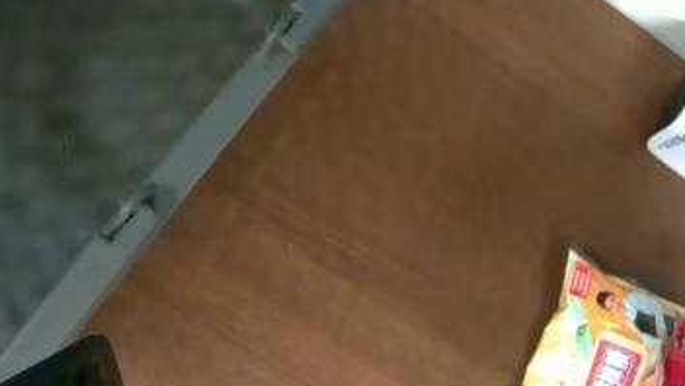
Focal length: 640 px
Input: Next, the distance between the surface at (14, 232) and the surface at (272, 43). No need to be exact.
Output: 30 centimeters.
Input: At what distance from the camera does the surface at (20, 308) appear? No need to be exact.
Output: 48 centimeters.
Input: Can you tell how far the surface at (494, 164) is from the camera? No need to be exact.
Output: 61 centimeters.
Input: Which is farther away in this picture, the surface at (14, 232) or the surface at (434, 39)?
Output: The surface at (434, 39).
Input: The surface at (303, 43) and the surface at (194, 381): which one is nearer to the camera?
Output: The surface at (303, 43).
Input: Estimate the distance from the camera to the surface at (272, 43). No need to be exact.
Output: 28 centimeters.
